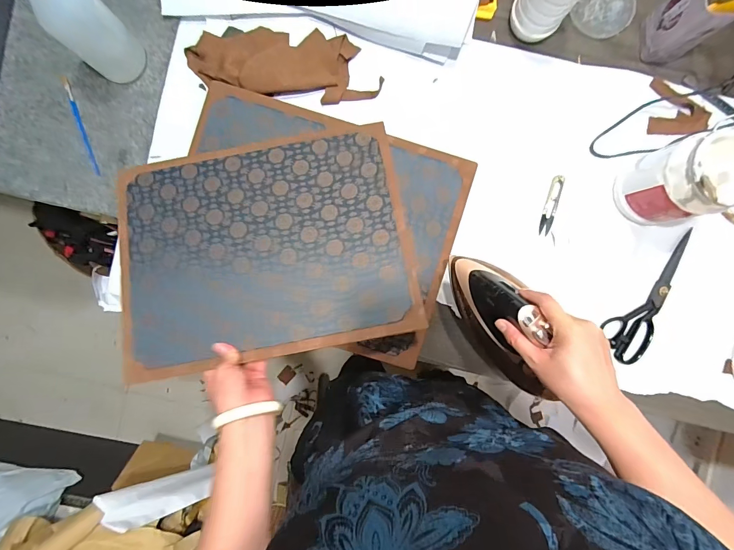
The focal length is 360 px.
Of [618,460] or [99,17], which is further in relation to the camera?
[99,17]

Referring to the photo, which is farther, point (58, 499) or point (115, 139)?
point (58, 499)

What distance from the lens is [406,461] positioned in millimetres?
234

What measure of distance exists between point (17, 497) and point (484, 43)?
140.5 centimetres

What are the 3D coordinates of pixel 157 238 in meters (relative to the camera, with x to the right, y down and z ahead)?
(-0.308, -0.053, 0.526)

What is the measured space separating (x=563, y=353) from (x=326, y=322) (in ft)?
0.956

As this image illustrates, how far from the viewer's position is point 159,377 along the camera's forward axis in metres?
0.501

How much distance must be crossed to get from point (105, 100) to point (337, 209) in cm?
41.9

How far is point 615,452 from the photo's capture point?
0.342 m

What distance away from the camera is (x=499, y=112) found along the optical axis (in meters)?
0.608

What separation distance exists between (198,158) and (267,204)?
0.140 m

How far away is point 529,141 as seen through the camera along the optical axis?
0.604 meters

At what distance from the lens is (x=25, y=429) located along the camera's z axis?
105.1 centimetres

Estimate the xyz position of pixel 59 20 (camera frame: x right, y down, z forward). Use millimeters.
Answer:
(-394, -326, 457)

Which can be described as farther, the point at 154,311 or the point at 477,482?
the point at 154,311

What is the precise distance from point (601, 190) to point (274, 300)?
0.571 meters

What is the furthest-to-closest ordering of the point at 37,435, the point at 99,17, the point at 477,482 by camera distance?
the point at 37,435, the point at 99,17, the point at 477,482

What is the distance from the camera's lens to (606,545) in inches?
6.83

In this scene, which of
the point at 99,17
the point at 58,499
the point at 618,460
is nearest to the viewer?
the point at 618,460

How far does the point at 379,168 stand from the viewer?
0.543 m

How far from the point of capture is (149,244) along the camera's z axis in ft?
1.725

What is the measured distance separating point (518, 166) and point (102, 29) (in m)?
0.658

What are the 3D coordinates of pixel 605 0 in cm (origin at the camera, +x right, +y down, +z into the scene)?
(40.5, -46.6, 60.7)
